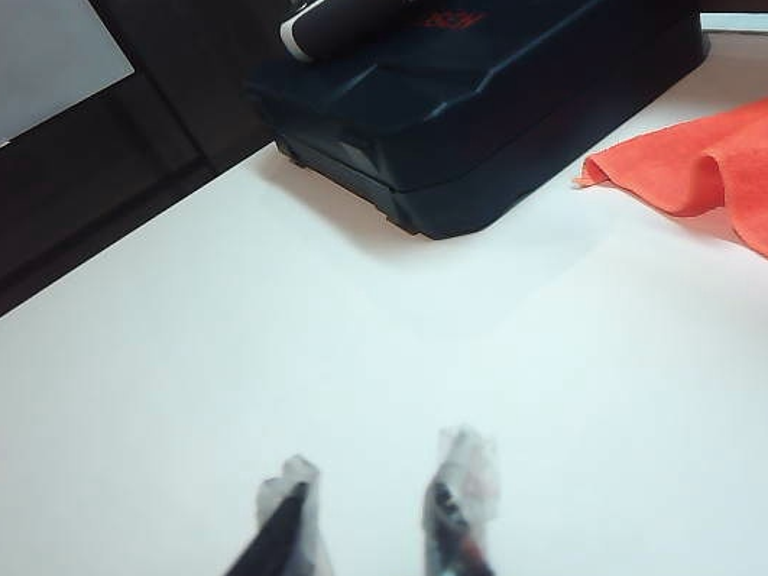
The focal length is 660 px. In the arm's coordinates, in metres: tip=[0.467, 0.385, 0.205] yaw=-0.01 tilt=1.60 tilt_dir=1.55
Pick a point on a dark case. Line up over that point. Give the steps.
Dark case: pixel (496, 80)
Spot straight below the gripper: below the picture
Gap right in the picture ~ 0.024 m
Gap up in the picture ~ 0.341 m
Picture right, in the arm's axes = (cos(yaw), sin(yaw)) = (cos(-0.01), sin(-0.01)) = (1.000, -0.010)
Picture up, in the arm's axes = (-sin(yaw), cos(yaw)) = (0.010, 1.000)
Move = gap right * picture right + gap up * picture up = 0.024 * (1.000, -0.010) + 0.341 * (0.010, 1.000) = (0.027, 0.341) m
Goal = tip + move = (0.467, 0.385) + (0.027, 0.341) = (0.494, 0.726) m
Length of the move = sqrt(0.027**2 + 0.341**2) = 0.342 m
Already lined up (within 0.02 m)? 0.342 >= 0.02, so no
